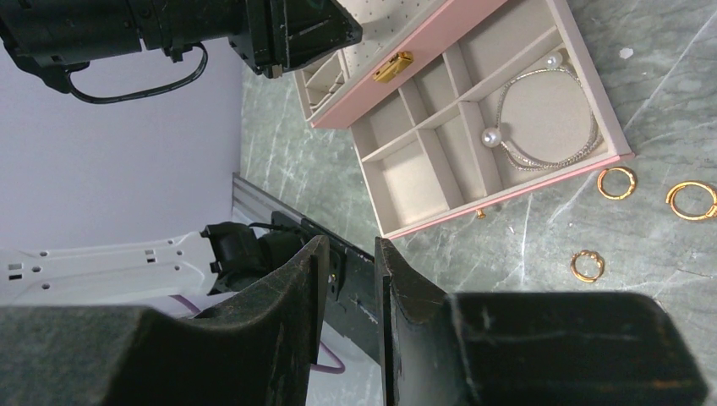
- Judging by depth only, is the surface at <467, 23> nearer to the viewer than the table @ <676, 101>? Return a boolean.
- False
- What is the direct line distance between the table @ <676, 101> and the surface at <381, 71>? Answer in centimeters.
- 19 centimeters
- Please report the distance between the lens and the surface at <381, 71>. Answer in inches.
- 11 inches
